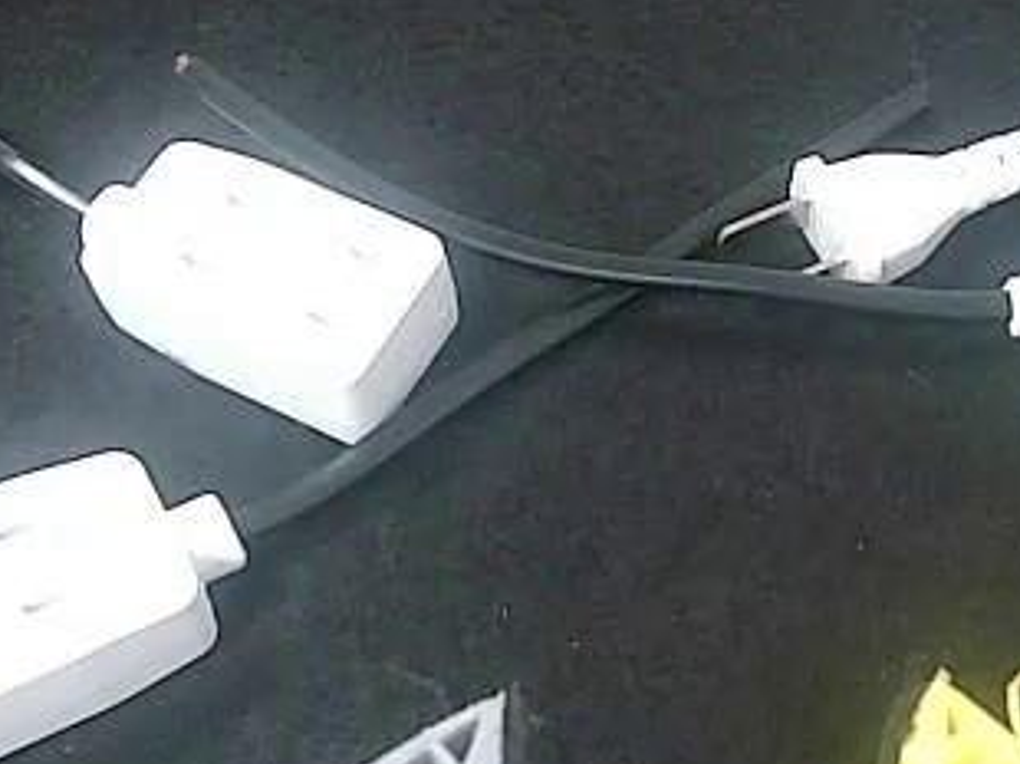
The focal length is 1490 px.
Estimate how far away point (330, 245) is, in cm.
21.5
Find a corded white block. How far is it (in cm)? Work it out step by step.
Pixel: (307, 301)
Endpoints: (94, 203), (432, 358)
Apparent size = √((432 - 94)² + (358 - 203)²) = 372 px
Actual size ≈ 5.5 cm
Distance from the camera = focal length × actual size / apparent size = 1490 × 5.5 / 372 = 22.0 cm
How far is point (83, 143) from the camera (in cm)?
25.0
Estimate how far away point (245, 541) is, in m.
0.214
